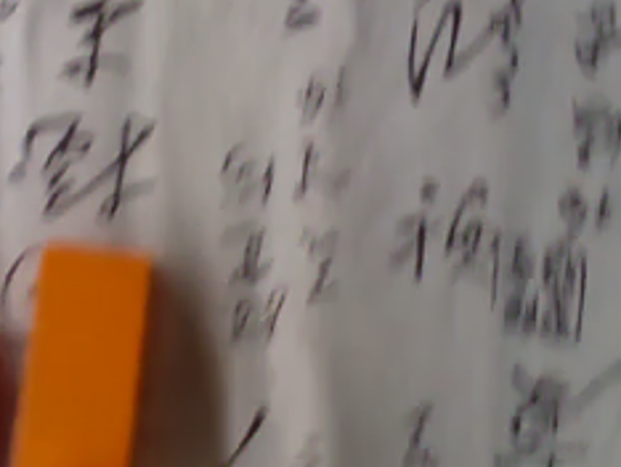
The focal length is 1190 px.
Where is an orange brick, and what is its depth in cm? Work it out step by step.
Pixel: (72, 452)
Edge pixels: (20, 408), (133, 422)
Size in the image = sqrt((133 - 20)**2 + (422 - 408)**2) = 114 px
True size ~ 3.0 cm
Depth = focal length * true size / size in the image = 1190 * 3.0 / 114 = 31.3 cm
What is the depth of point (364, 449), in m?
0.36
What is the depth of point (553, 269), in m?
0.36
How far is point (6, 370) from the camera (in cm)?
35.2
